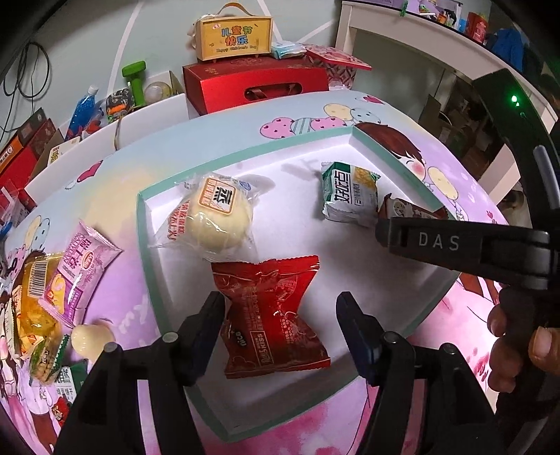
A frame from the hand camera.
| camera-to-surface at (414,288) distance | 172mm |
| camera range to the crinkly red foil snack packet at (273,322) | 120mm |
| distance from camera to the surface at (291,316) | 126mm |
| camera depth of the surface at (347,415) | 119mm |
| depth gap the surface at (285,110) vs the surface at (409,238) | 241mm |
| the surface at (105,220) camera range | 197mm |
